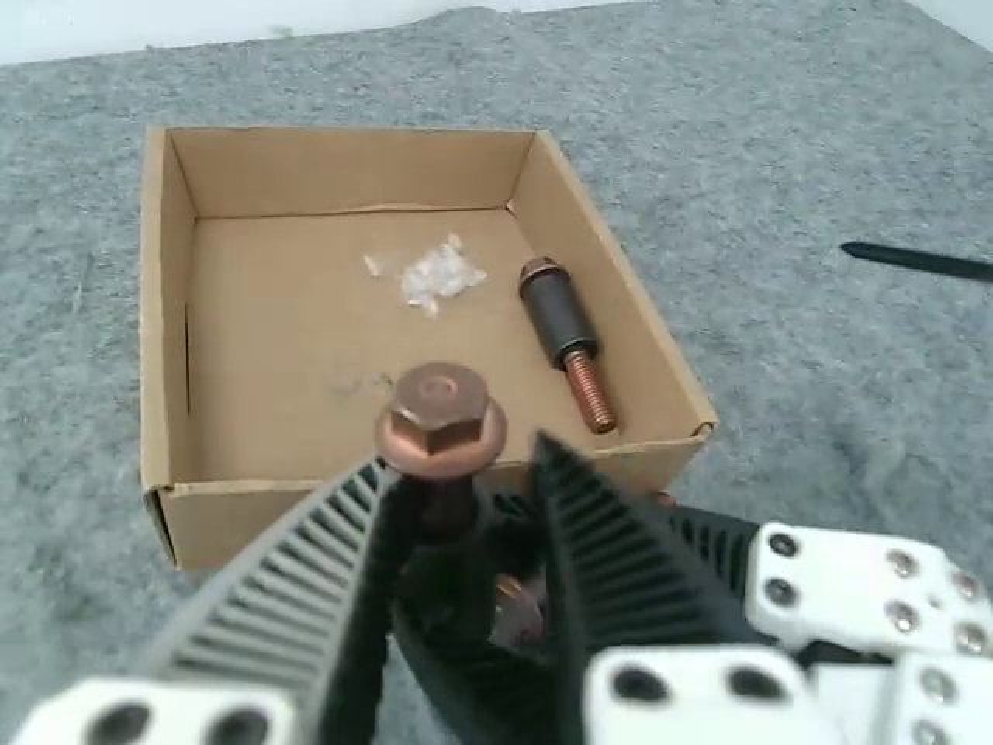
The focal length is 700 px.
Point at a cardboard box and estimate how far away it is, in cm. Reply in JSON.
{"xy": [163, 390], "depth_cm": 16.9}
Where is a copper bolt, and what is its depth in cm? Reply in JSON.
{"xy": [442, 416], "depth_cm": 10.1}
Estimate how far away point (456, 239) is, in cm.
27.9
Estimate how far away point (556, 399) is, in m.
0.244
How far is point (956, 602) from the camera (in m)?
0.111
